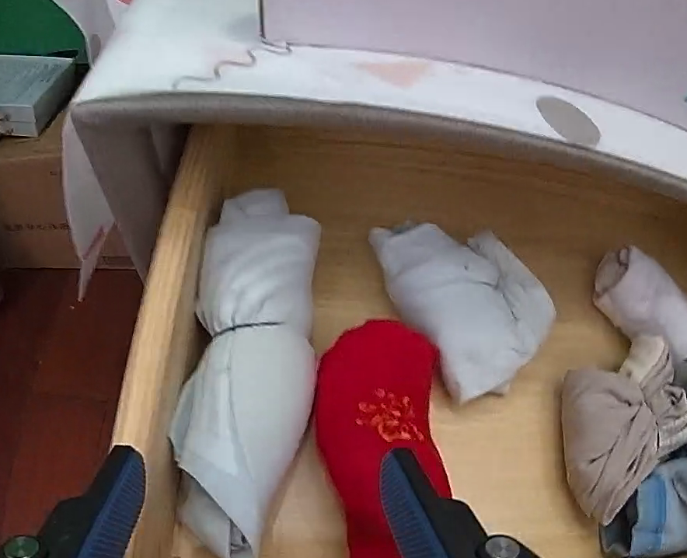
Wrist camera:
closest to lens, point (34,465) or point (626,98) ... Point (626,98).
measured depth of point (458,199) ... 323 mm.
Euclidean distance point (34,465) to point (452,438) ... 492 mm.
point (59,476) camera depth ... 451 mm.
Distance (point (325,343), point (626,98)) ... 203 mm.
